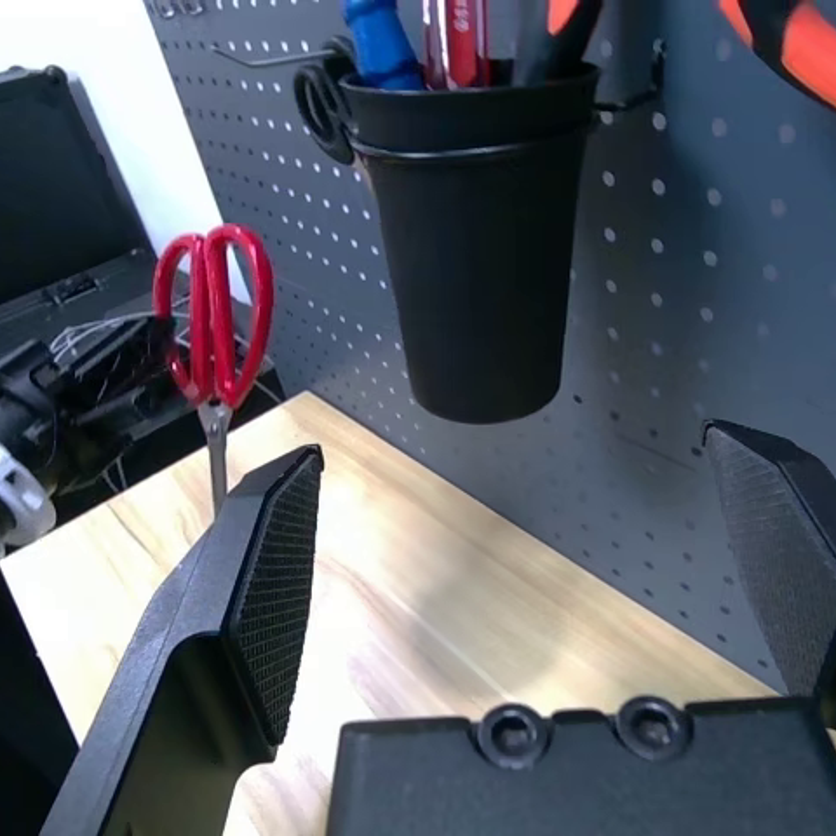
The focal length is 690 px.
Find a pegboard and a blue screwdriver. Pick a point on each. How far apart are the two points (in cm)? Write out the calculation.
Pegboard: pixel (774, 279), depth ≈ 24.8 cm
Blue screwdriver: pixel (387, 60), depth ≈ 20.0 cm
Offset in the image plane ≈ 14.6 cm
Depth offset = 24.8 - 20.0 = 4.8 cm
Total distance = sqrt(offset in the image plane^2 + depth offset^2) = sqrt(14.6^2 + 4.8^2) = 15.4 cm
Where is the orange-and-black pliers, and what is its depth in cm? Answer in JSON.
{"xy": [793, 39], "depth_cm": 15.8}
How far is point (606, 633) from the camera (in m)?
0.393
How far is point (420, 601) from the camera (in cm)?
42.2
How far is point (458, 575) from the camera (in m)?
0.434
